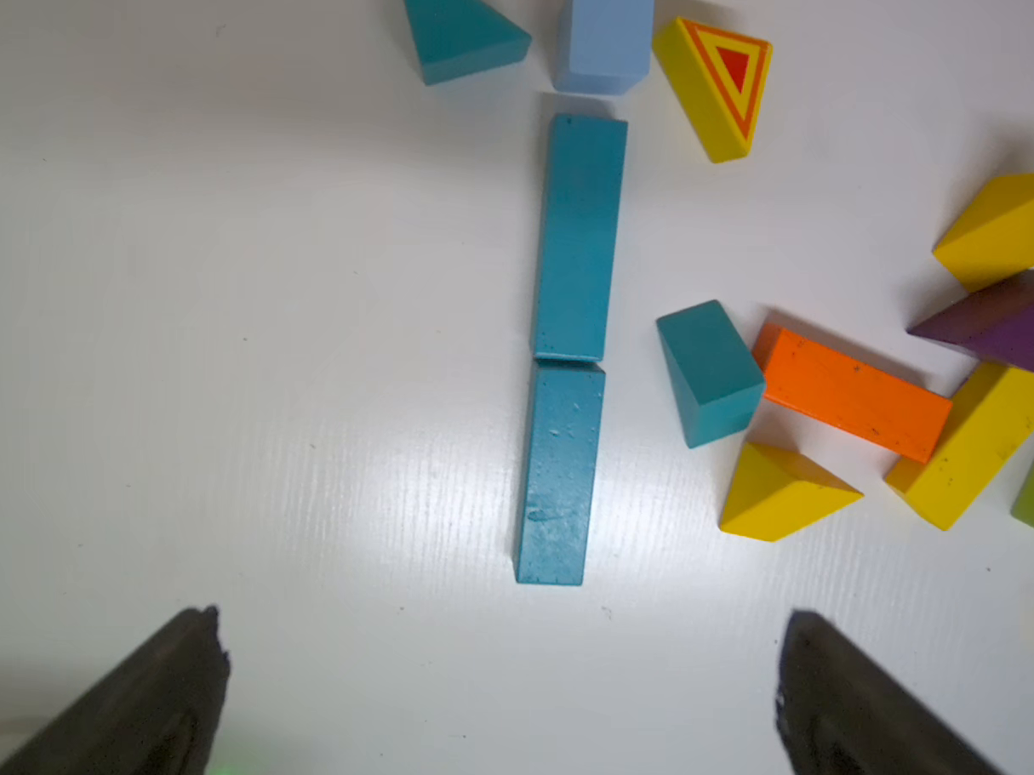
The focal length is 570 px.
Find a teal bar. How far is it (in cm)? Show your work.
Location: (584, 140)
Endpoints: (541, 235), (614, 242)
Apparent size = √((614 − 541)² + (242 − 235)²) = 73 px
Actual size ≈ 2.9 cm
Depth = focal length × actual size ÷ apparent size = 570 × 2.9 ÷ 73 = 22.6 cm
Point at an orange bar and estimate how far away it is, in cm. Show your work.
Location: (822, 385)
Endpoints: (754, 354), (940, 435)
Apparent size = √((940 − 754)² + (435 − 354)²) = 203 px
Actual size ≈ 9.2 cm
Depth = focal length × actual size ÷ apparent size = 570 × 9.2 ÷ 203 = 25.8 cm
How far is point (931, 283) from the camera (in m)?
0.257
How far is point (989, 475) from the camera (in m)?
0.256
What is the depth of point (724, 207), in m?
0.244
